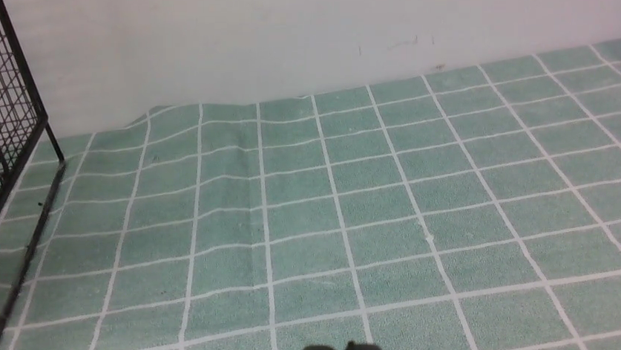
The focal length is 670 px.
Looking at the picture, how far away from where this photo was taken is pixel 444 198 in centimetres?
44.4

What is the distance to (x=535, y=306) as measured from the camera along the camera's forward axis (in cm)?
35.0

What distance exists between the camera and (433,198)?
447mm

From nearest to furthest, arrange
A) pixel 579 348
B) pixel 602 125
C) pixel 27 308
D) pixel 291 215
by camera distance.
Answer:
pixel 579 348
pixel 27 308
pixel 291 215
pixel 602 125

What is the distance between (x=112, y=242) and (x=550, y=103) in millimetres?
350

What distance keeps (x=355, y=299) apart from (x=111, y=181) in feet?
0.774

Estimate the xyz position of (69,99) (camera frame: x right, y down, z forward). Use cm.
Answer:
(-20.2, -6.2, 57.4)

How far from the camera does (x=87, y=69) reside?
56.4 centimetres

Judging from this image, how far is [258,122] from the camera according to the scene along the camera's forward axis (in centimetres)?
56.4

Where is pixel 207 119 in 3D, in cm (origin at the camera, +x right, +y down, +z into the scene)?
(-8.6, -4.6, 57.0)

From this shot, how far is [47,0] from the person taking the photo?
53.1 cm

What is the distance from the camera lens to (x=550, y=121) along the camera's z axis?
0.514 metres

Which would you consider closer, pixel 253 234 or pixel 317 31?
pixel 253 234

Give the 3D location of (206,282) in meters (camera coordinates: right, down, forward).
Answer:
(-0.062, 0.064, 0.397)

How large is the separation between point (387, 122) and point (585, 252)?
0.675 ft

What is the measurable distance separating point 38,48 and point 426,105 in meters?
0.316

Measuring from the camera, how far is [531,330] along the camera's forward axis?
335 mm

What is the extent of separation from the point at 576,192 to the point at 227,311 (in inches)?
9.27

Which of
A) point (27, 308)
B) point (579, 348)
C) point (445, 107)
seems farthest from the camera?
point (445, 107)

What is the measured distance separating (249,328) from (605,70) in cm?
39.5

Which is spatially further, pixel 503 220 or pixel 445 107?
pixel 445 107

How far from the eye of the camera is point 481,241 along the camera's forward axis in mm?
402

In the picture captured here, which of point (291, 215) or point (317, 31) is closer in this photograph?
point (291, 215)
